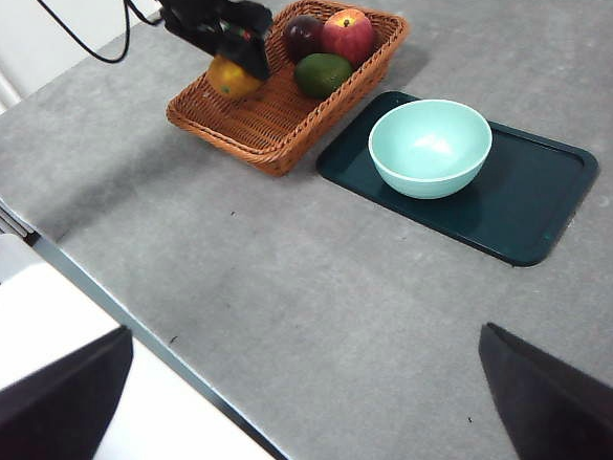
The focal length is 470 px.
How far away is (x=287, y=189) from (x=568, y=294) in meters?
0.303

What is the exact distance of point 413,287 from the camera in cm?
44.3

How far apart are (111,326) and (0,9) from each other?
1216mm

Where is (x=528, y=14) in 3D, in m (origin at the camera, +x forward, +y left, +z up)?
(0.664, -0.312, 0.303)

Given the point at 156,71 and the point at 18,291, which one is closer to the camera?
the point at 18,291

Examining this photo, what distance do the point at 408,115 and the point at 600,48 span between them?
0.945ft

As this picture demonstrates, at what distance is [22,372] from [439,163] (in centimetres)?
47.8

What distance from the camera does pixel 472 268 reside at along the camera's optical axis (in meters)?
0.444

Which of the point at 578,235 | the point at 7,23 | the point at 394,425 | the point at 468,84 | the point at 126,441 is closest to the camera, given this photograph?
the point at 394,425

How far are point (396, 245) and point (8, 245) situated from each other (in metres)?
0.457

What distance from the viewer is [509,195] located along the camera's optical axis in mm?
483

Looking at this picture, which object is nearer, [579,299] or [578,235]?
[579,299]

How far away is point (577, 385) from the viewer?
0.293 feet

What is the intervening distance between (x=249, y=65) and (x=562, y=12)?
17.73 inches

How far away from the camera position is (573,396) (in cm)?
8.5

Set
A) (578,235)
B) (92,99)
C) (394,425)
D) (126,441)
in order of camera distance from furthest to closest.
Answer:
(92,99) → (578,235) → (126,441) → (394,425)

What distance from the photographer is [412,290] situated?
44.1 centimetres

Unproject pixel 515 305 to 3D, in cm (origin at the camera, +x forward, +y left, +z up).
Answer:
(41.5, -18.2, -6.6)

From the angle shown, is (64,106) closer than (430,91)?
No

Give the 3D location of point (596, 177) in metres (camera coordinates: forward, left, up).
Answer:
(0.479, -0.293, 0.053)

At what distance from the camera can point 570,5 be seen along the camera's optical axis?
0.658 meters

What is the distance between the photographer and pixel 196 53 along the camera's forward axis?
76.3 centimetres

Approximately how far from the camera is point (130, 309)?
1.595ft
